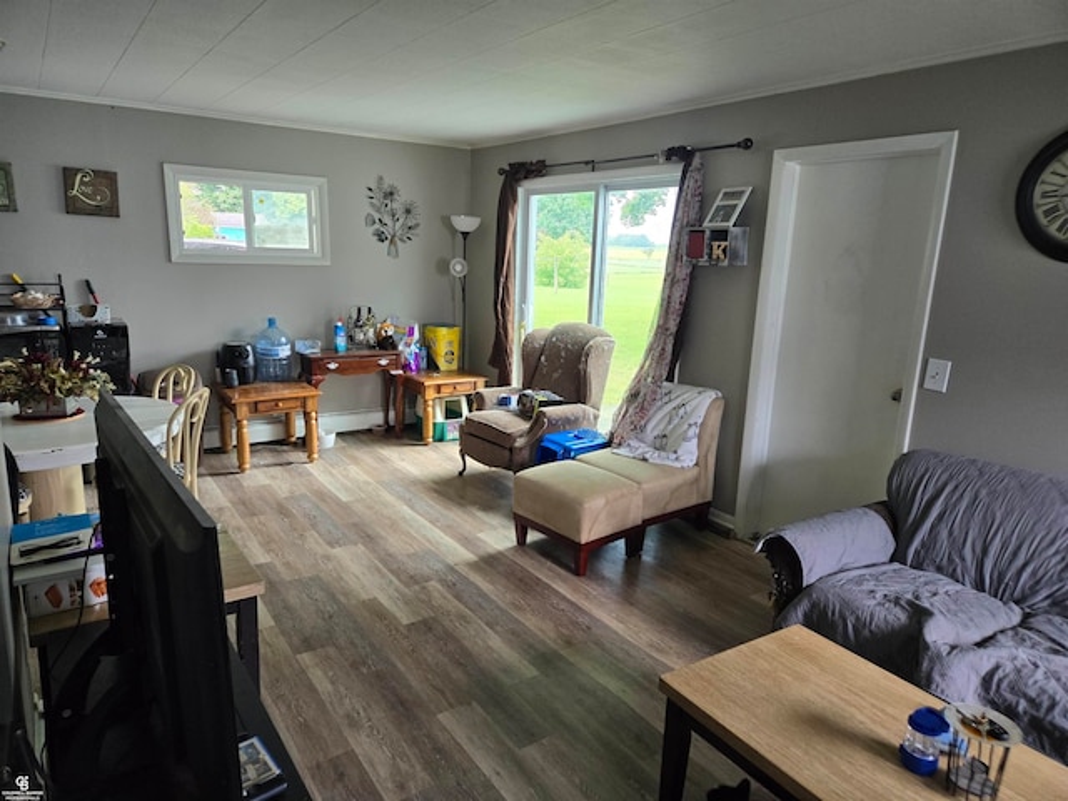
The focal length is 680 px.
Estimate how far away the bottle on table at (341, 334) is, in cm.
536.3
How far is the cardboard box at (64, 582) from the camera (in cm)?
155.2
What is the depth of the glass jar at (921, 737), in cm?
151.2
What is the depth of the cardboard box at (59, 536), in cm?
167.2
